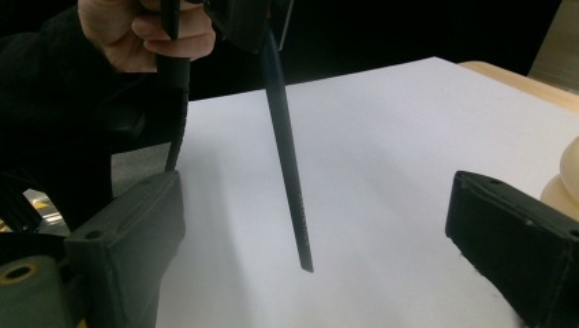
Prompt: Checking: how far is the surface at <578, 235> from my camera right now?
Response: around 6.1cm

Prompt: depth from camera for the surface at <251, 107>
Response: around 49.0cm

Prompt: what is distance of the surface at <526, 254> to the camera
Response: around 6.8cm

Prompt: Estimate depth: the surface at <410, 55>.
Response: around 93.5cm

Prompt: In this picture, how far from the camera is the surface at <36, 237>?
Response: around 30.2cm

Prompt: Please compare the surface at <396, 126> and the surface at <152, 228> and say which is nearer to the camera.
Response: the surface at <152, 228>

